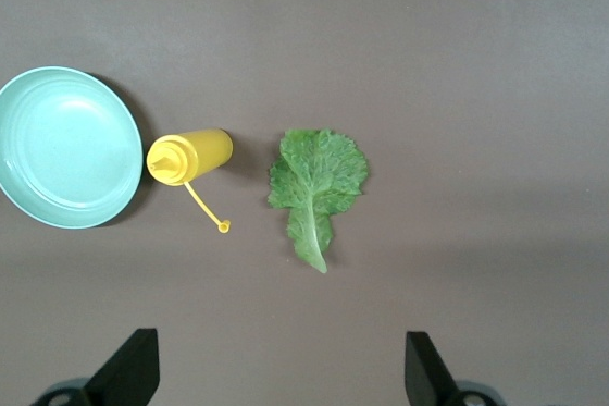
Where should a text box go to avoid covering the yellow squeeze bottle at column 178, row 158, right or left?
right
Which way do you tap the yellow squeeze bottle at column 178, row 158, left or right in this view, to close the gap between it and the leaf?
right
